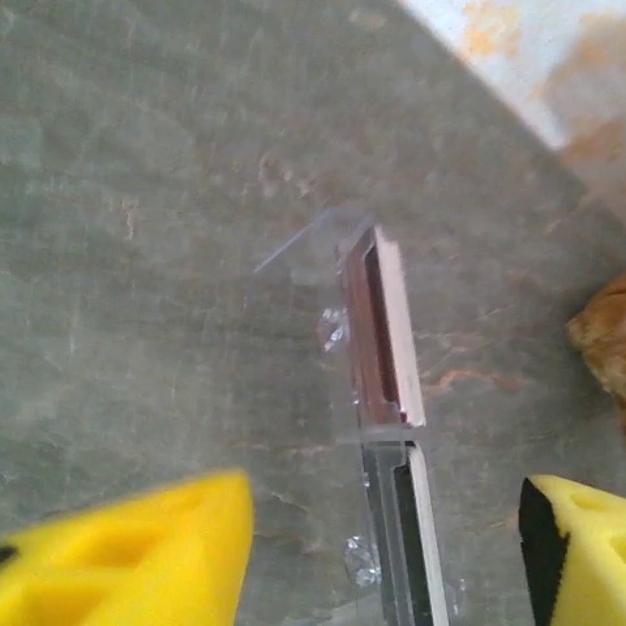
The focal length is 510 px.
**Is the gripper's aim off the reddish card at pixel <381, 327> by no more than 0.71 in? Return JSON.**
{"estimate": false}

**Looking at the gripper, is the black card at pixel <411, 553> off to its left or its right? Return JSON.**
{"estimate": "right"}

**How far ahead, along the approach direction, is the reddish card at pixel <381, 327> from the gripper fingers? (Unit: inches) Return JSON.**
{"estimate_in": 5.4}

